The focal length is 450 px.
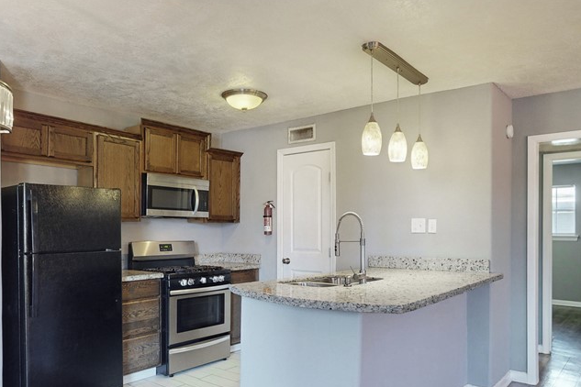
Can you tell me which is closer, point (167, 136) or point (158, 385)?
point (158, 385)

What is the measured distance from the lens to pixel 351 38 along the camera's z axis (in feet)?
9.12

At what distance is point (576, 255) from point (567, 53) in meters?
6.02

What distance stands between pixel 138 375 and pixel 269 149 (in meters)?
2.70

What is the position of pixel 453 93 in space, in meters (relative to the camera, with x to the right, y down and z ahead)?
(1.25, -0.76, 3.86)

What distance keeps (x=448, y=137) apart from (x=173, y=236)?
2824 mm

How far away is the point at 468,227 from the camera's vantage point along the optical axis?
12.2ft

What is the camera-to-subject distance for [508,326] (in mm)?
3970

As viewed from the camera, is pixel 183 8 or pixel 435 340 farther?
pixel 435 340

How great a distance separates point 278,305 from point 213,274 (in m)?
1.88

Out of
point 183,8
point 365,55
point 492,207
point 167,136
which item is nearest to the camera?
point 183,8

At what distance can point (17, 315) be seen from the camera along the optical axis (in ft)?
8.79

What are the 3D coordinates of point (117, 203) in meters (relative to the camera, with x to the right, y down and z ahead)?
(-1.34, 0.08, 3.31)

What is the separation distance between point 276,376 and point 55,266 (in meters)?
1.67

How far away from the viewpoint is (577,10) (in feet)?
8.55

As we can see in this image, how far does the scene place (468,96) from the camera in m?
3.79

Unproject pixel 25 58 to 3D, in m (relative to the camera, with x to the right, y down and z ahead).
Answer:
(-1.73, -0.88, 2.80)

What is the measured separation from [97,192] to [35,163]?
761 millimetres

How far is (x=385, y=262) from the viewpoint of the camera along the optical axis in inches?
160

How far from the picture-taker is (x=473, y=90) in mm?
3777

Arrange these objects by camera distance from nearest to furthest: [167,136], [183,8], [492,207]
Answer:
1. [183,8]
2. [492,207]
3. [167,136]

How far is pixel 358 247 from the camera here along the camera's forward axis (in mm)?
4283

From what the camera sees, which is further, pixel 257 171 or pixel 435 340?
pixel 257 171
